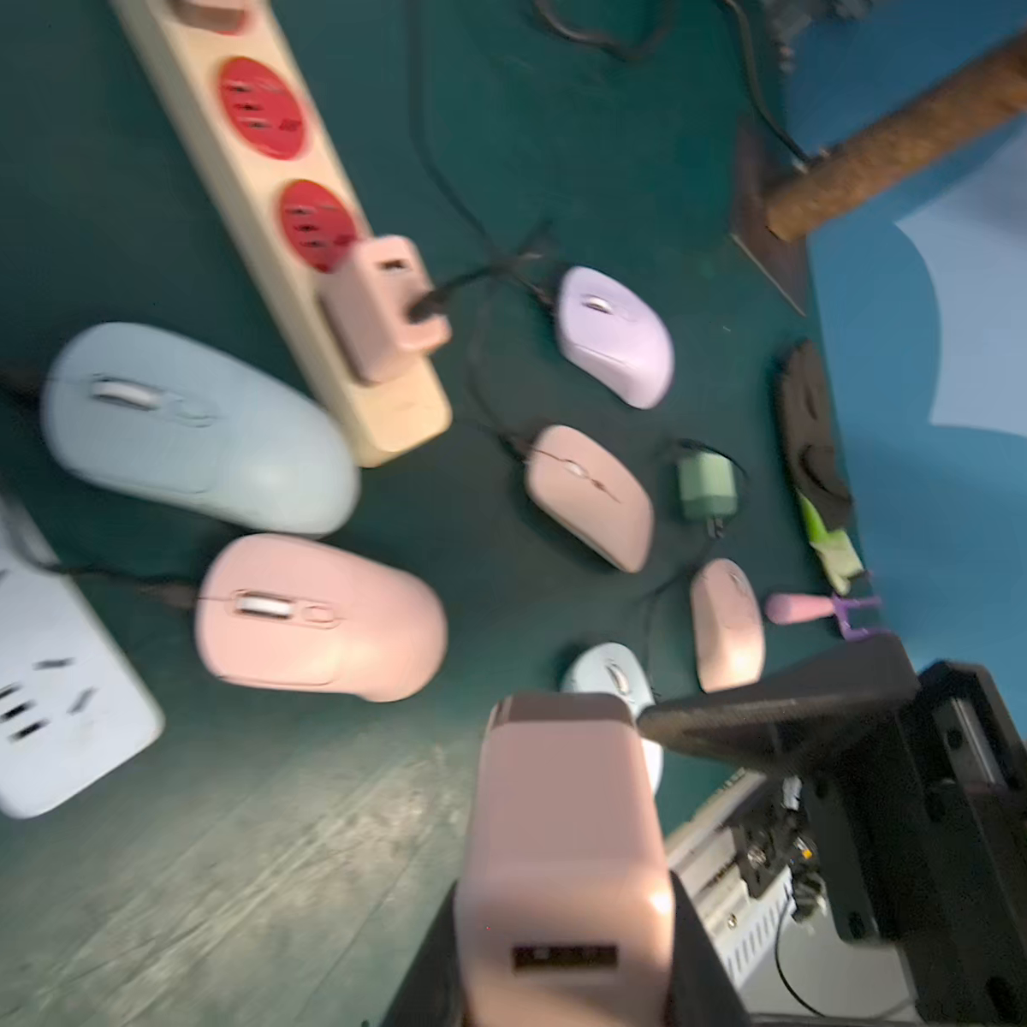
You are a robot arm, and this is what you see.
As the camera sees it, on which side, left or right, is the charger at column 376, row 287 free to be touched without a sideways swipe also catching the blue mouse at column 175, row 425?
right
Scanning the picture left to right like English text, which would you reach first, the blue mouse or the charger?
the blue mouse
